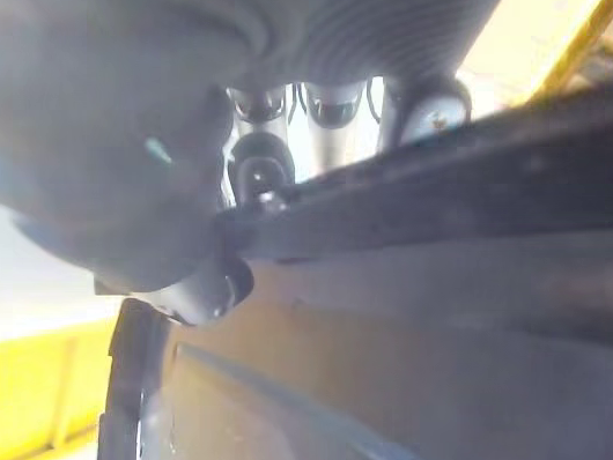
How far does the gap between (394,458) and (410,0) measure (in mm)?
90

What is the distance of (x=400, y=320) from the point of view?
7.9 cm

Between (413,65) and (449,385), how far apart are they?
59mm

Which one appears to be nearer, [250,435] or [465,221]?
[465,221]

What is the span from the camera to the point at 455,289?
2.45 inches

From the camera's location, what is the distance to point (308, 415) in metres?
0.10

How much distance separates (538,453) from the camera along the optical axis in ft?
0.18

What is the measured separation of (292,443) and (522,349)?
0.08m

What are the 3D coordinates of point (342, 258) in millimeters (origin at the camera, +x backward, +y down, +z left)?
(-83, 7, -9)

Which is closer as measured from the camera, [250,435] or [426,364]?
[426,364]

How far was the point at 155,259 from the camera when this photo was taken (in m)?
0.07

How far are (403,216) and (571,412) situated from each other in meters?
0.04

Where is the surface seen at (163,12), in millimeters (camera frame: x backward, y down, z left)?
(-45, -27, 18)

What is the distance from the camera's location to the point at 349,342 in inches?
3.65

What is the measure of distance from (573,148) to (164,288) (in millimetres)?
80

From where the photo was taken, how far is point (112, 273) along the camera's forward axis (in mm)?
68

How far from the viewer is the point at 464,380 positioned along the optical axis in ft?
0.20

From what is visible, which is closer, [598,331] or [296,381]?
[598,331]

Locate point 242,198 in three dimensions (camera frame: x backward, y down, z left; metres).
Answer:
(-0.097, -0.009, 0.018)

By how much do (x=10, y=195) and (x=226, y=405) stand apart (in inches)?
4.14

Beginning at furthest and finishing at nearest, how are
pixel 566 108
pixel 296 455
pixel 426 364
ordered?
pixel 296 455 > pixel 426 364 > pixel 566 108

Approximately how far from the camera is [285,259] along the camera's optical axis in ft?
0.31

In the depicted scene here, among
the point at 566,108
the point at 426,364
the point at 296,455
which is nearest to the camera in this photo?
the point at 566,108
